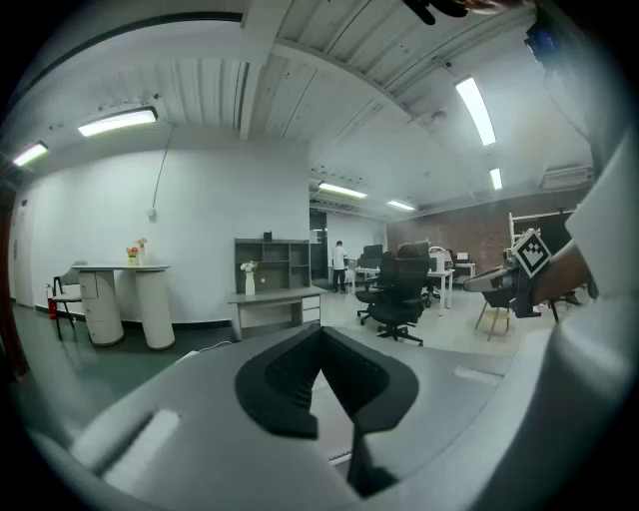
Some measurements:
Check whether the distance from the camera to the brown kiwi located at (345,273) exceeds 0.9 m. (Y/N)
not in view
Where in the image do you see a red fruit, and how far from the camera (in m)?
not in frame
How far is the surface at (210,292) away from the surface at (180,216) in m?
0.94
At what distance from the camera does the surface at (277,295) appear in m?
1.45
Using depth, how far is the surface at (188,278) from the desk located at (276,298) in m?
1.05
